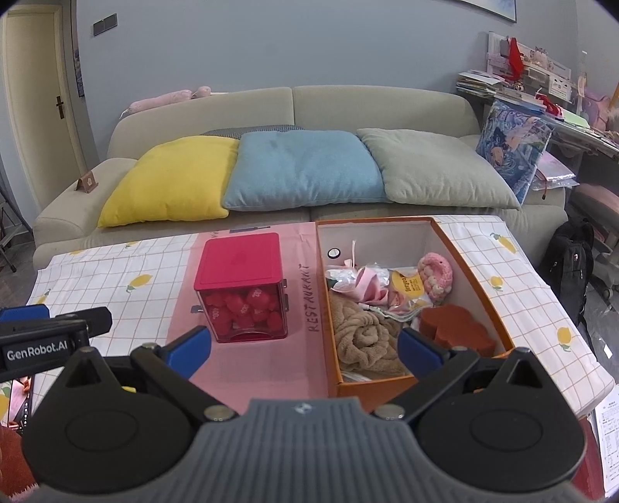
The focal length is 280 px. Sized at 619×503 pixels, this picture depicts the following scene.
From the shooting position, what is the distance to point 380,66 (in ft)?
4.14

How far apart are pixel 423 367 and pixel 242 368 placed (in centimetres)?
35.2

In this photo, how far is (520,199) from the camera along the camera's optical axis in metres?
0.78

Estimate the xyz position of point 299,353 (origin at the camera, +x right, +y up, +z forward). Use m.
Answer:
(-0.009, -0.139, 0.420)

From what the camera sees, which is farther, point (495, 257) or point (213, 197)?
point (213, 197)

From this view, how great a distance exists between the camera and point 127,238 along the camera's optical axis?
72.6 cm

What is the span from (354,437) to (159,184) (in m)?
0.83

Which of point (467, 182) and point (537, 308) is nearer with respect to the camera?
point (537, 308)

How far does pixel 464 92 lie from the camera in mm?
1277

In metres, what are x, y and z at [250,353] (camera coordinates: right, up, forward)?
(-0.084, -0.141, 0.422)

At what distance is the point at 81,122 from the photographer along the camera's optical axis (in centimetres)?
206.2

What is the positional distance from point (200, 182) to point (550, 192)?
46.94 inches

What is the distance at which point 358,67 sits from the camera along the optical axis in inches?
49.85

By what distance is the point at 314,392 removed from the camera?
0.37 metres

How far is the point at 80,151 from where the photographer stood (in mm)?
2266

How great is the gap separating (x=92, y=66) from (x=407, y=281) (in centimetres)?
192.5

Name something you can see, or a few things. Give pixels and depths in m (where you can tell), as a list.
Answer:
- orange box [477, 288]: 0.351 m
- phone [17, 402]
- rust-red sponge [457, 329]: 0.341 m
- rolled tan towel [364, 337]: 0.340 m
- pink knitted toy [435, 275]: 0.440 m
- black backpack [569, 263]

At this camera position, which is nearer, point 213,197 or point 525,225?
point 213,197
